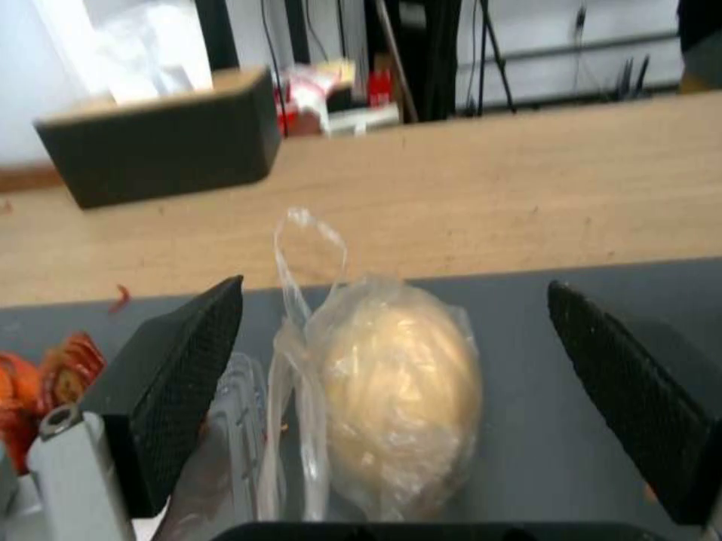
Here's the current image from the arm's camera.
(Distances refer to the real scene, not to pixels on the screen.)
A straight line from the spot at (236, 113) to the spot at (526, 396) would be 31cm long.
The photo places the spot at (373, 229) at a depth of 29cm.
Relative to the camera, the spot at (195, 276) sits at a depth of 28cm.
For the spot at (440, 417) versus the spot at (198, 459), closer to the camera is the spot at (440, 417).
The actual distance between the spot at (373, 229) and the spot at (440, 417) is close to 17cm.
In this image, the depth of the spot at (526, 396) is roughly 18cm.
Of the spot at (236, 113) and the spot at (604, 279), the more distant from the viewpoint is the spot at (236, 113).
